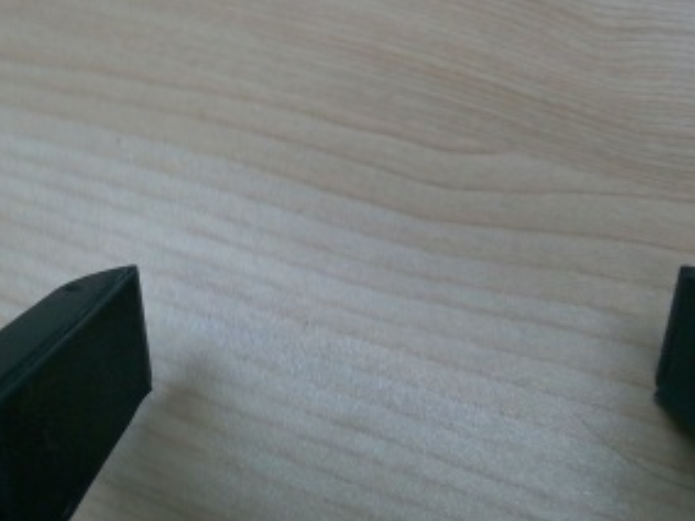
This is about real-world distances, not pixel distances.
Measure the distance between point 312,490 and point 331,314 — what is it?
32 mm

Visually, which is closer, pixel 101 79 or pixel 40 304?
pixel 40 304

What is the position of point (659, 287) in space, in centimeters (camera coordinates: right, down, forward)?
(6.1, 0.5, 10.3)

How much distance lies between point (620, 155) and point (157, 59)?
0.382ft

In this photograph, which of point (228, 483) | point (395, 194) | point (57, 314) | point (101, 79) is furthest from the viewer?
point (101, 79)

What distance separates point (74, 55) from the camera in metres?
0.14

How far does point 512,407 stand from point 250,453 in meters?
0.05

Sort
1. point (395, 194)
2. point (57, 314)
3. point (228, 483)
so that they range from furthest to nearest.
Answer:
point (395, 194) > point (228, 483) > point (57, 314)

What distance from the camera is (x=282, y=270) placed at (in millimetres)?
111

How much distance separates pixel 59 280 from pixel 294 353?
5.4cm

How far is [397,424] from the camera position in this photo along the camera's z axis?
3.79 inches

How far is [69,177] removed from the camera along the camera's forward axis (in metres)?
0.12

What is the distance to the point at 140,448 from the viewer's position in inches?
3.85

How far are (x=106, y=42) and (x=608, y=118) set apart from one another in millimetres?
130

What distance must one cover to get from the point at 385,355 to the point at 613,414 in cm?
4.2

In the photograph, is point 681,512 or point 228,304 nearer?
point 681,512

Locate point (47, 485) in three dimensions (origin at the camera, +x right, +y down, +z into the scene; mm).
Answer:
(-35, 27, 63)

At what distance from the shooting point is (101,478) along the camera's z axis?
0.10 meters

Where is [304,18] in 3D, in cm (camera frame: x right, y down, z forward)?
(-1.1, -6.5, 14.2)

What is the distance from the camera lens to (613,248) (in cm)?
10.7

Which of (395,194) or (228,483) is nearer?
(228,483)

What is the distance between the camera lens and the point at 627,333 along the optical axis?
3.94 inches

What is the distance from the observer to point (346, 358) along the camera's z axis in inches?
4.02
